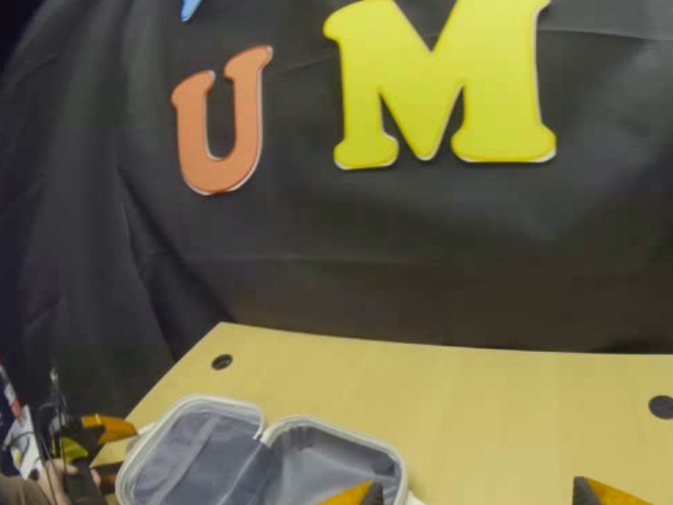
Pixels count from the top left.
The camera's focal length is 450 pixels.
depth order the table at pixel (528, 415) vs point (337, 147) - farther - Point (337, 147).
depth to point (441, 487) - 440 mm.
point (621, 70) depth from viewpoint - 483 mm.
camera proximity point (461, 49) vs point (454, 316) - Point (461, 49).
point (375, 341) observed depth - 794 mm.
